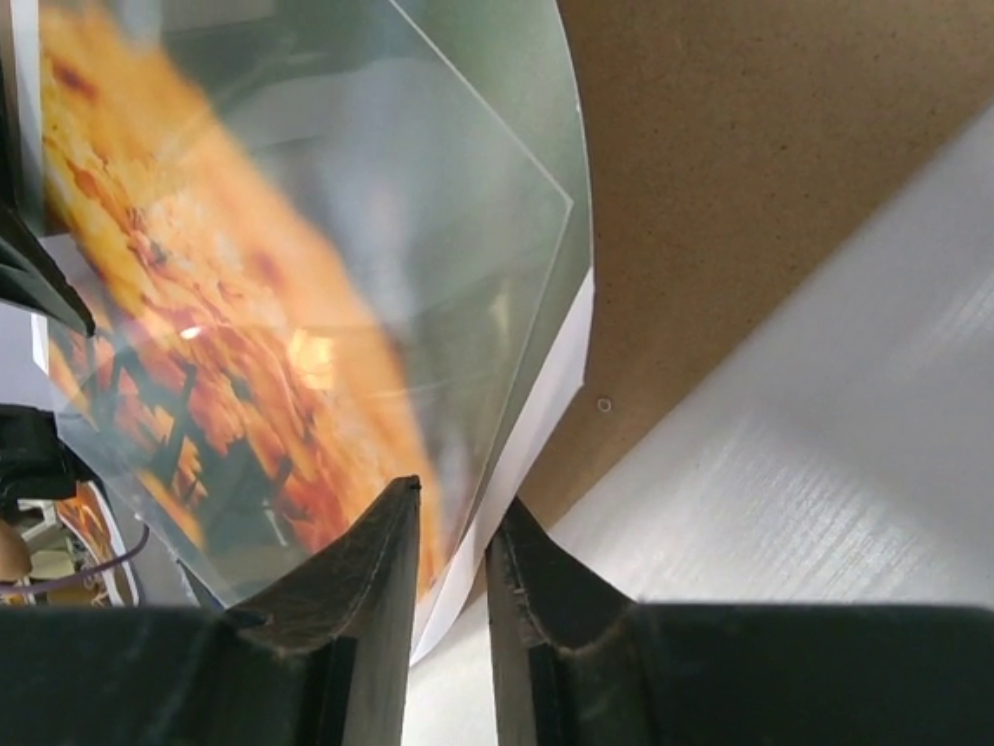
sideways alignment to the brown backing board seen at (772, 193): right by 6.7 centimeters
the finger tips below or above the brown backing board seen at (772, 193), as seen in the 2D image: below
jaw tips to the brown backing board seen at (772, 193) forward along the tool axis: 4.3 centimeters
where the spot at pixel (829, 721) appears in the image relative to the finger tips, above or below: below
